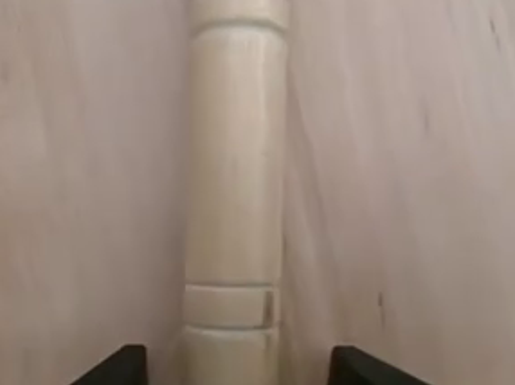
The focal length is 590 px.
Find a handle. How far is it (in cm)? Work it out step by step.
Position in the image: (240, 11)
Edges: (190, 186), (282, 188)
Size in the image = √((282 - 190)² + (188 - 186)²) = 92 px
Physical size ≈ 1.7 cm
Depth = focal length · physical size / size in the image = 590 · 1.7 / 92 = 10.9 cm
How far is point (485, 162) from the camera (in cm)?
11.6
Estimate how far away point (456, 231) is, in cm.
11.6
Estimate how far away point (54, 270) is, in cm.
11.6
